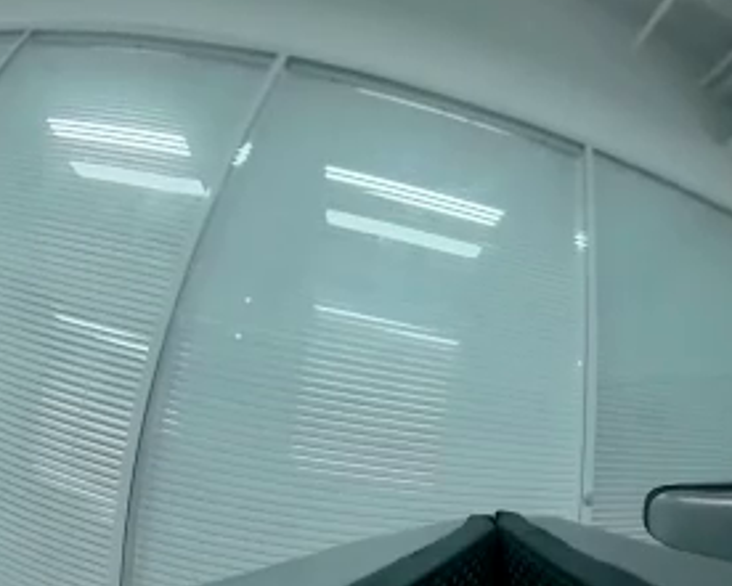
Input: Is it pixel (234,478) or pixel (412,35) that's farther from the camera?
[A] pixel (412,35)
[B] pixel (234,478)
Output: [A] pixel (412,35)
Input: Of pixel (301,194) and pixel (303,528), which has the smaller depth?
[A] pixel (303,528)
[B] pixel (301,194)
Output: [A] pixel (303,528)
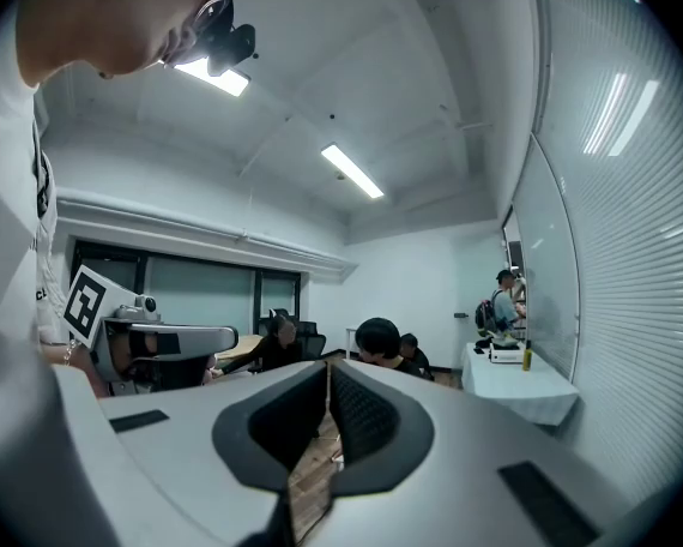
Input: Is it pixel (358,113) or pixel (280,172) that's farther from the camera?
[A] pixel (280,172)
[B] pixel (358,113)
Output: [A] pixel (280,172)
Input: Of pixel (278,259) and pixel (349,246), which has the smaller depth?
[A] pixel (349,246)
[B] pixel (278,259)
Output: [B] pixel (278,259)
